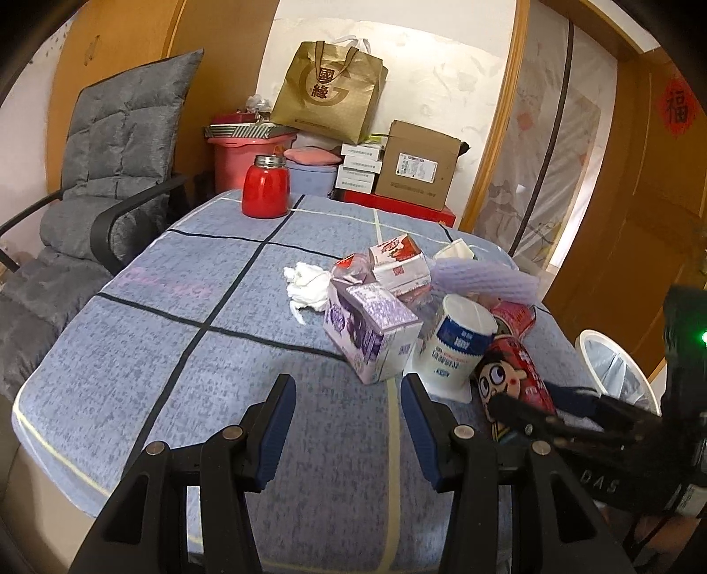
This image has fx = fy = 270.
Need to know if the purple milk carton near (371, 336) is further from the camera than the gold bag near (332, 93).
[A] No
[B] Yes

[A] No

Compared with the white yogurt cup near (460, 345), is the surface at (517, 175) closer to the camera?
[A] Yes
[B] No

[B] No

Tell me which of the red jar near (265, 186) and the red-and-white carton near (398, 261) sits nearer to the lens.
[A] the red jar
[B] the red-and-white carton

[B] the red-and-white carton

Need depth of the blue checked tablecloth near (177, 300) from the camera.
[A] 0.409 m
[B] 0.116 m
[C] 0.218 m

[C] 0.218 m

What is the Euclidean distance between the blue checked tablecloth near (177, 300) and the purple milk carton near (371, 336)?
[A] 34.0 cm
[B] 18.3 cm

[B] 18.3 cm

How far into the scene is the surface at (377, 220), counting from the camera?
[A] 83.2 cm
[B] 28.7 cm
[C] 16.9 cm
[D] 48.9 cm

[D] 48.9 cm

